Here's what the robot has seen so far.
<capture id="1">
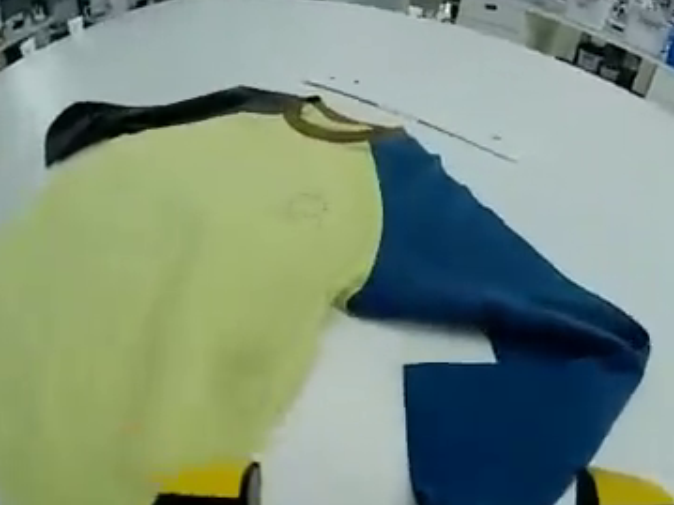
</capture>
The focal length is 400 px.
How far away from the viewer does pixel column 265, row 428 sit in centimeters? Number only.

17.6

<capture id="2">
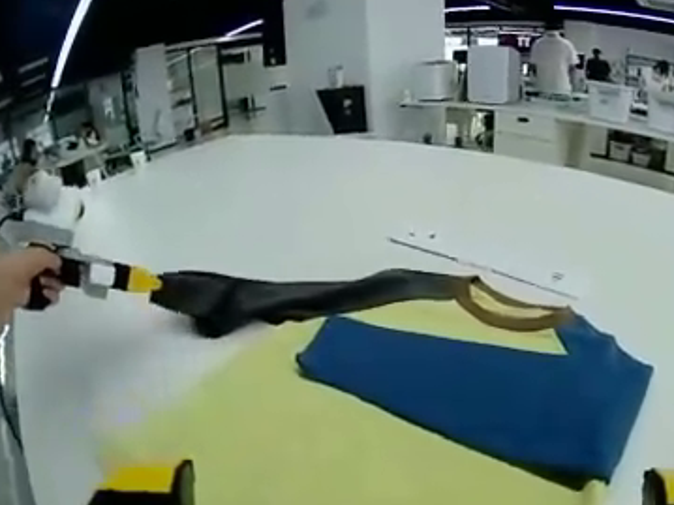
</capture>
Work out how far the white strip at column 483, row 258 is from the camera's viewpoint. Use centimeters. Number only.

51.4

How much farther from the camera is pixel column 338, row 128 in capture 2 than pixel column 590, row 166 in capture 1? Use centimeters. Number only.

241.1

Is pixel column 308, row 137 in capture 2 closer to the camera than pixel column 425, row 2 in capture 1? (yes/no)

Yes.

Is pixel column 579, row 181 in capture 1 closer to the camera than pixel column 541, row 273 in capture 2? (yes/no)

Yes.

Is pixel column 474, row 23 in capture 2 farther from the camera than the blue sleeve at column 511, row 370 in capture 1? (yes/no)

Yes.

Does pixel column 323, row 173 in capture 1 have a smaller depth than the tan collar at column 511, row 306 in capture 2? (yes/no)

Yes.

